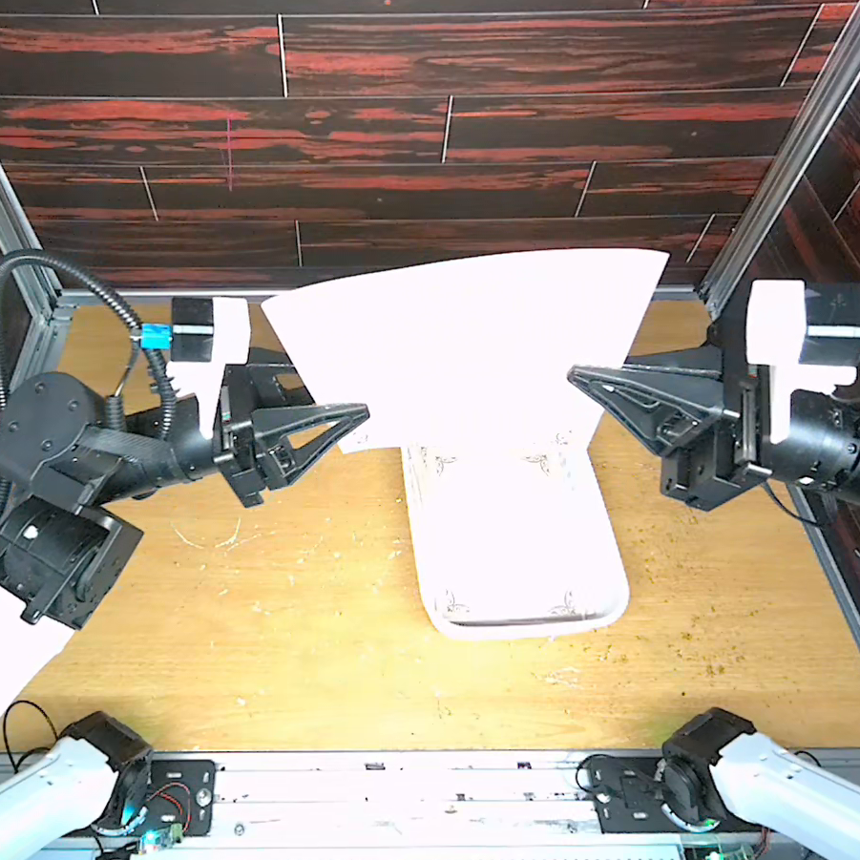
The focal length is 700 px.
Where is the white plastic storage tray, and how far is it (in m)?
(517, 539), 0.866 m
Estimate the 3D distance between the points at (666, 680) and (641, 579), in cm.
12.3
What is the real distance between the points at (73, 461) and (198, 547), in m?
0.559
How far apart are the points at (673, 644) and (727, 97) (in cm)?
73.0
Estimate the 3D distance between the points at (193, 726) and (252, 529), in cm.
24.9
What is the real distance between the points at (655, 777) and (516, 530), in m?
0.291
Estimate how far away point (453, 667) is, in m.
0.839
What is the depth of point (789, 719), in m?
0.811
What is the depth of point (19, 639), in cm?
43.0
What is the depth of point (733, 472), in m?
0.375
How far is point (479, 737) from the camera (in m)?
0.795
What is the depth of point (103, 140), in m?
1.018
